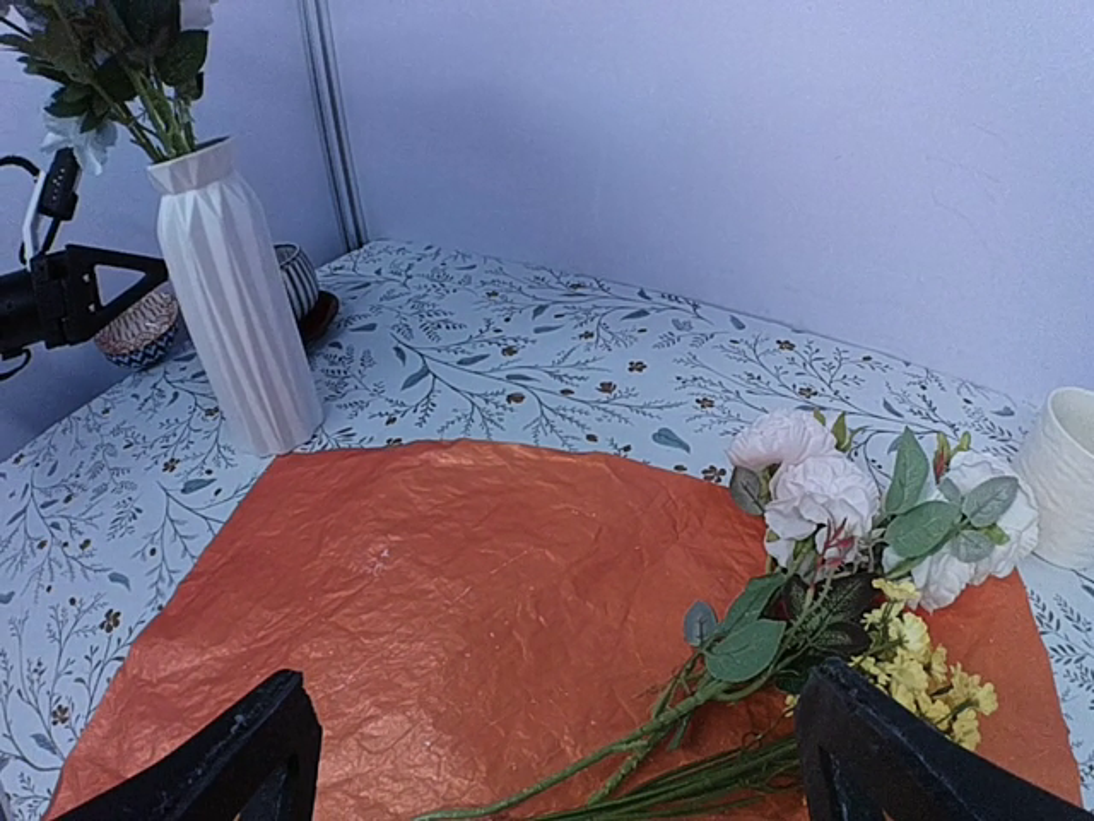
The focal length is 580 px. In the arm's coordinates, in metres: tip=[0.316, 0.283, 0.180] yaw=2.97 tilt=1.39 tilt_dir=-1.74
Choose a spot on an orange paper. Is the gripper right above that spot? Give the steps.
Orange paper: at (476, 602)
Going straight down, the gripper lands: below the picture
Error right in the picture ≈ -0.051 m
Error up in the picture ≈ 0.133 m
Picture right, in the arm's axes = (cos(yaw), sin(yaw)) = (cos(2.97), sin(2.97)) = (-0.985, 0.171)
Picture up, in the arm's axes = (-sin(yaw), cos(yaw)) = (-0.171, -0.985)
Move = error right · picture right + error up · picture up = -0.051 · (-0.985, 0.171) + 0.133 · (-0.171, -0.985) = (0.027, -0.140) m
Target = tip + move = (0.316, 0.283) + (0.027, -0.140) = (0.343, 0.143) m
Distance to move = √(0.027² + (-0.140)²) = 0.143 m
Lined up (within 0.02 m)? 0.143 ≥ 0.02, so no
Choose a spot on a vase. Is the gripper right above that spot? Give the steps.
Vase: at (214, 231)
Going straight down, the gripper lands: below the picture
Error right in the picture ≈ -0.208 m
Error up in the picture ≈ 0.277 m
Picture right, in the arm's axes = (cos(yaw), sin(yaw)) = (cos(2.97), sin(2.97)) = (-0.985, 0.171)
Picture up, in the arm's axes = (-sin(yaw), cos(yaw)) = (-0.171, -0.985)
Move = error right · picture right + error up · picture up = -0.208 · (-0.985, 0.171) + 0.277 · (-0.171, -0.985) = (0.158, -0.308) m
Target = tip + move = (0.316, 0.283) + (0.158, -0.308) = (0.474, -0.025) m
Distance to move = √(0.158² + (-0.308)²) = 0.346 m
Lined up (within 0.02 m)? 0.346 ≥ 0.02, so no
